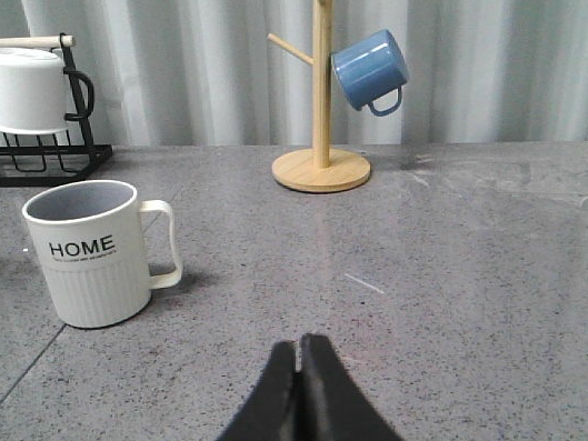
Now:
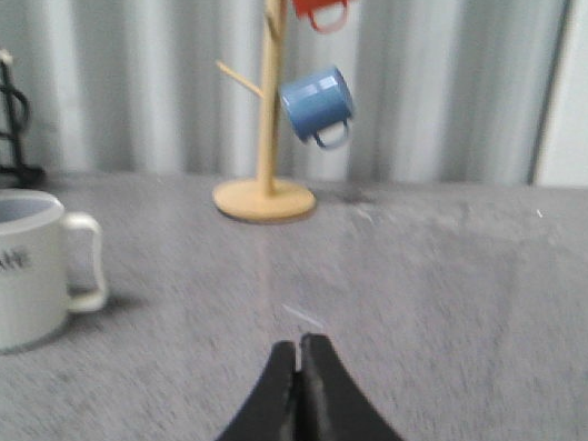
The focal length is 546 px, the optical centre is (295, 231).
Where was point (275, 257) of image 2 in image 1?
[334, 229]
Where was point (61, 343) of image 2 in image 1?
[148, 320]
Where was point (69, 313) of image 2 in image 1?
[152, 292]
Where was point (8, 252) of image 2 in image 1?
[94, 238]
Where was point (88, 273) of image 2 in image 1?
[165, 253]
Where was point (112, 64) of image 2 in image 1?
[168, 41]
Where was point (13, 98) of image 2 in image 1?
[79, 81]
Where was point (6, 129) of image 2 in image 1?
[74, 111]
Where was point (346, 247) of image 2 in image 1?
[404, 216]
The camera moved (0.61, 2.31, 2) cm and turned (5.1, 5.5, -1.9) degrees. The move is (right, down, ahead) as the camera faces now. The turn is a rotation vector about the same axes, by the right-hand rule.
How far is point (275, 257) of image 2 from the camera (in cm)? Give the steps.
In image 1: (334, 229)
Lens distortion: small
Without the rotation = (334, 229) rotated by (-5.1, -5.5, 1.9) degrees = (281, 278)
Disparity in y = 278 − 257 = 21 px
Pixels from centre = 278 − 231 = 47 px
Depth = (focal length × move down − pixels from centre × move ahead) / disparity = (546 × 2.31 − 47 × 2) / 21 = (1261.26 − 94) / 21 = 1167.26 / 21 = 55.6 cm
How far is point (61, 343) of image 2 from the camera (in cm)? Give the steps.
In image 1: (148, 320)
Lens distortion: small
Without the rotation = (148, 320) rotated by (-5.1, -5.5, 1.9) degrees = (83, 368)
Disparity in y = 368 − 343 = 25 px
Pixels from centre = 368 − 231 = 137 px
Depth = (focal length × move down − pixels from centre × move ahead) / disparity = (546 × 2.31 − 137 × 2) / 25 = (1261.26 − 274) / 25 = 987.26 / 25 = 39.5 cm
